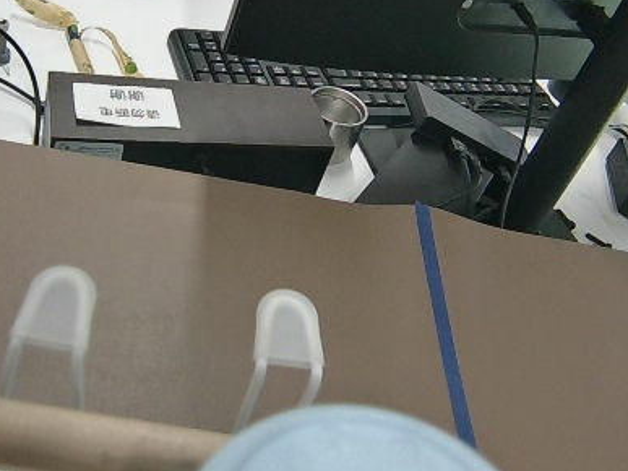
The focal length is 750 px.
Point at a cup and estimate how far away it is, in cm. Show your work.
Location: (343, 111)
Edge pixels: (335, 86), (352, 149)
Size in pixels = √((352 − 335)² + (149 − 86)²) = 65 px
True size ≈ 6.3 cm
Depth = focal length × true size / size in pixels = 750 × 6.3 / 65 = 72.7 cm
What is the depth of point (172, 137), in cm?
57.6
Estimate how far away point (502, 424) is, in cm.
41.0
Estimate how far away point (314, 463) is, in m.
0.14
